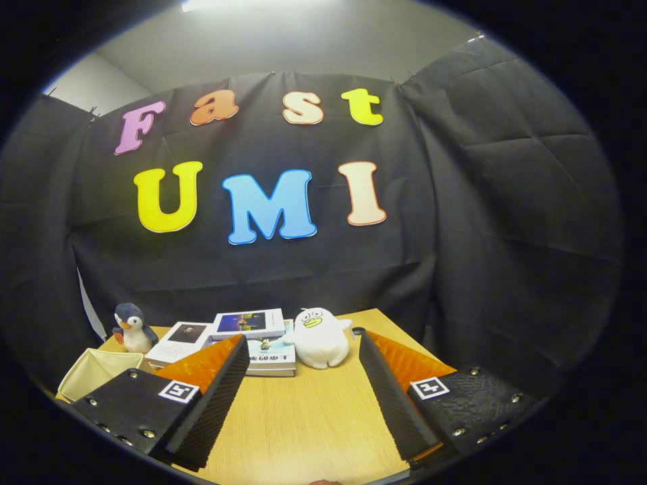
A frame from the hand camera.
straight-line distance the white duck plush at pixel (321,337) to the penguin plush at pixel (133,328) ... 58.7 centimeters
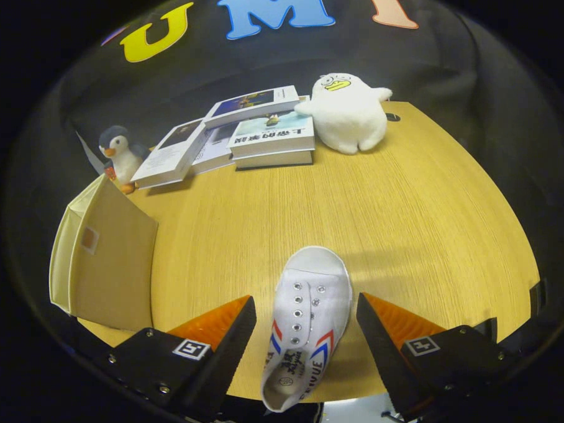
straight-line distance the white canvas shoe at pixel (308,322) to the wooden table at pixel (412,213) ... 23.5 centimeters
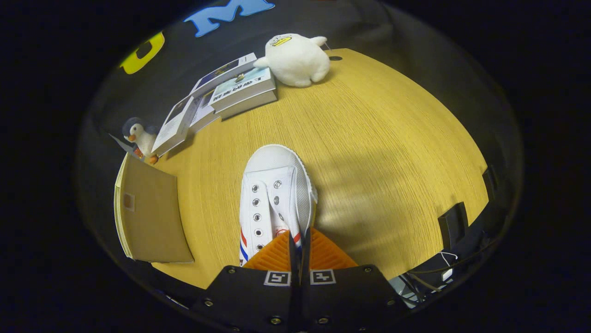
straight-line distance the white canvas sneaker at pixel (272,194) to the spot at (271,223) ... 3.3 centimeters
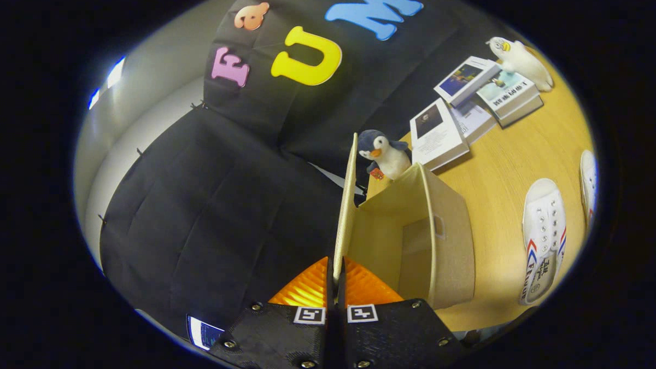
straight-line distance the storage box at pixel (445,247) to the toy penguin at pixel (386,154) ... 41.2 centimeters
